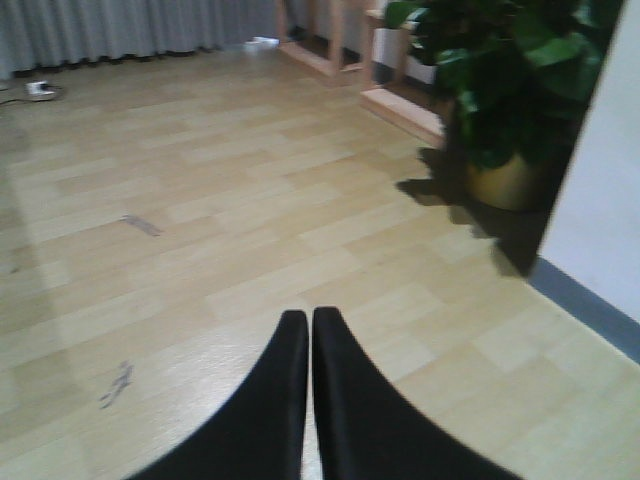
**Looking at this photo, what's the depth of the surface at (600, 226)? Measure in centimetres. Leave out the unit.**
126

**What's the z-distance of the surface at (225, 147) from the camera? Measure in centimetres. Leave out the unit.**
217

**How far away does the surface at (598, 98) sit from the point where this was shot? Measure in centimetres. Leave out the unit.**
116

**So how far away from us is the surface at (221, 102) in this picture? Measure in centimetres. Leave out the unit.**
259

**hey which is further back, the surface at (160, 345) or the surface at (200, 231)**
surface at (200, 231)

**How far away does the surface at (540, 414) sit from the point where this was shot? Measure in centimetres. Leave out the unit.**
114

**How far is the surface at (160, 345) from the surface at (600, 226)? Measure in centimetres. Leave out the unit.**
114

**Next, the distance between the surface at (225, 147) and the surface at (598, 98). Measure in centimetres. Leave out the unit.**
145

